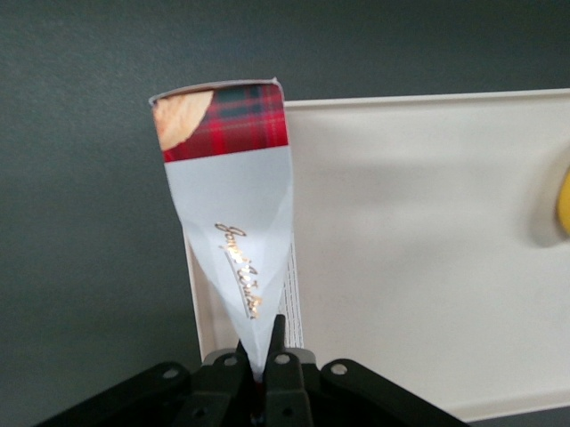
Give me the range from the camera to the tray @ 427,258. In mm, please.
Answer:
258 millimeters
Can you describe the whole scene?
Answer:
Your black gripper is pinching one end of a white package with gold script lettering and a red plaid band at the other end. Behind it is a white tray on a dark grey-green surface. Part of a yellow object is visible in the tray at the right edge of the view.
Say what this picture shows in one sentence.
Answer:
A black gripper holds a white package with a red tartan end above a white tray on a dark surface.
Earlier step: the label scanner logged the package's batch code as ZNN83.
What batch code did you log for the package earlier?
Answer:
The batch code was ZNN83.
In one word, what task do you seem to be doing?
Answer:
Picking
